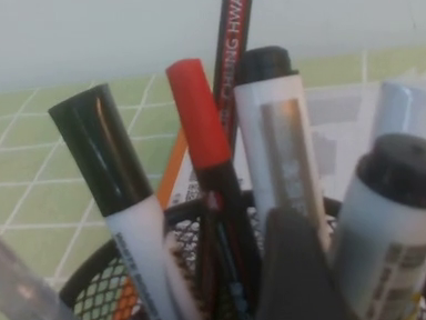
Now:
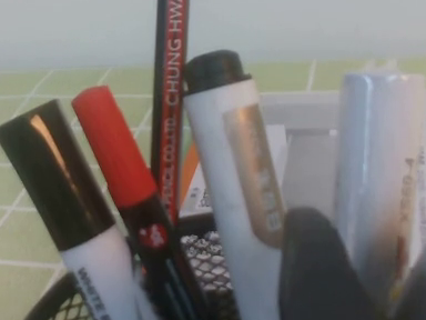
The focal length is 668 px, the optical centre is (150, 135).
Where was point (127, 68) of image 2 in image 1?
[110, 81]
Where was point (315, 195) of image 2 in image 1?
hidden
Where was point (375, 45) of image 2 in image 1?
[347, 40]
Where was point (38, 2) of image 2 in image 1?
[19, 24]
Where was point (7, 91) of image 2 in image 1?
out of view
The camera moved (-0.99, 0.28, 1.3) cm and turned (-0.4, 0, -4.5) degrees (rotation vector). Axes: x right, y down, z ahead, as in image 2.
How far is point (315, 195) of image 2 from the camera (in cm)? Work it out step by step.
Match in image 1: hidden, so can't triangulate
Estimated depth ≈ 30.9 cm
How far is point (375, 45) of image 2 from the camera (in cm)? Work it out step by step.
Match in image 1: (347, 40)
Lens distortion: small
Without the rotation = (347, 40) rotated by (0.4, 0, 4.5) degrees = (354, 51)
Shift in x = 354 − 375 = -21 px
Pixels from centre = 354 − 150 = 204 px
Depth = (focal length × move right − pixels from centre × move ahead) ÷ shift = (668 × (-0.99) − 204 × 1.3) ÷ (-21) = (-661.32 − 265.2) ÷ (-21) = -926.52 ÷ (-21) = 44.1 cm
